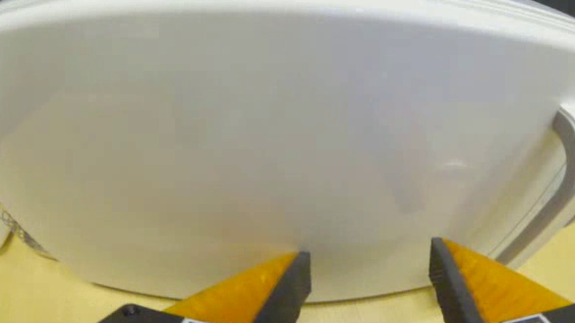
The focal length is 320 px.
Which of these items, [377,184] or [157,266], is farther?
[157,266]

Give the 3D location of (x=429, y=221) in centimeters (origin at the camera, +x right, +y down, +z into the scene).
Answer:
(7.1, 3.8, 14.9)

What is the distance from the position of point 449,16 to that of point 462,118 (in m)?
0.044

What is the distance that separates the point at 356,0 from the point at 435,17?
0.082ft

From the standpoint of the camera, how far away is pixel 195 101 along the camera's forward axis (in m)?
0.093

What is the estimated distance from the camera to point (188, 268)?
0.177 m

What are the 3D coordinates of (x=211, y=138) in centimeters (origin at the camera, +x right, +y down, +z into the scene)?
(-2.6, -0.8, 10.5)

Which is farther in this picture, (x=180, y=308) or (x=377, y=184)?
(x=377, y=184)

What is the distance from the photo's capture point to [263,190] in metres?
0.124

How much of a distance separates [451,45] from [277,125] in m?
0.062

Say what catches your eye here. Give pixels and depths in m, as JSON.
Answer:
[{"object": "microwave oven", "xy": [286, 121], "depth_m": 0.099}]

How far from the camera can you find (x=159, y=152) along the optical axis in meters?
0.109

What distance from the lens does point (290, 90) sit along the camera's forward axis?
3.58 inches

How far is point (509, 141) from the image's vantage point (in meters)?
0.110

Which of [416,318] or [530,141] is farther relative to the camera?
[416,318]

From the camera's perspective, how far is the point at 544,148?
4.52 inches

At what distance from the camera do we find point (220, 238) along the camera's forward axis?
0.150 metres

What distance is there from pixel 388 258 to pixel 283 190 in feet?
0.318
